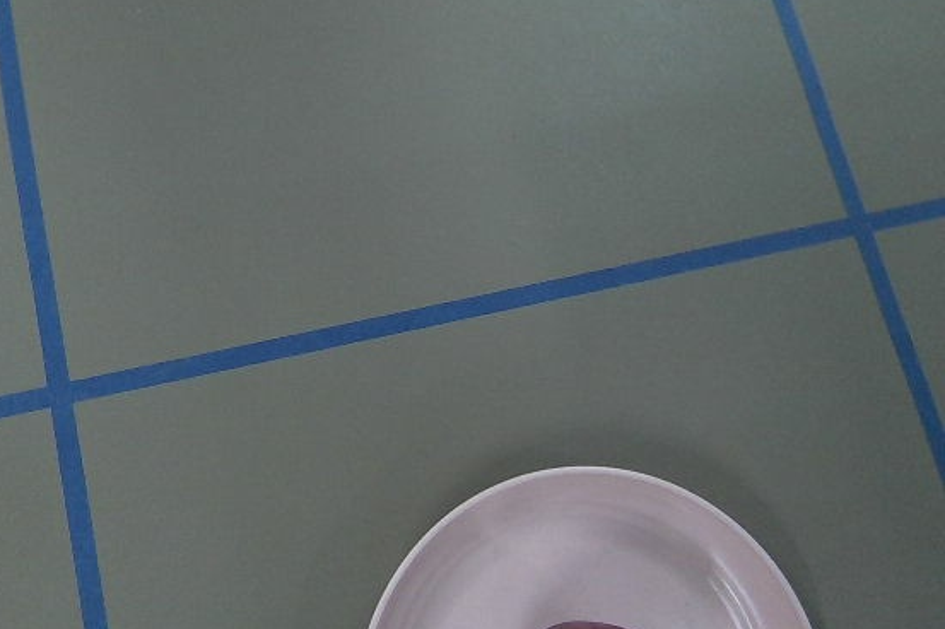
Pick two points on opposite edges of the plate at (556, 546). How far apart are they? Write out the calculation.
True size ~ 19.0 cm
Edge pixels: (371, 619), (807, 619)
Size in pixels = 807 - 371 = 436 px
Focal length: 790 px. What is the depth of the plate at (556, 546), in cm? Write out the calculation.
Depth = focal length * true size / size in pixels = 790 * 19.0 / 436 = 34.4 cm
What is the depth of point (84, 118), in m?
0.394
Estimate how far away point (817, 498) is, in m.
0.380
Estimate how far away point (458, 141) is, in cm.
40.3
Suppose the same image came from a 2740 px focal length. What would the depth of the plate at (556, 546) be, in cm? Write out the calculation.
Depth = focal length * true size / size in pixels = 2740 * 19.0 / 436 = 119.4 cm
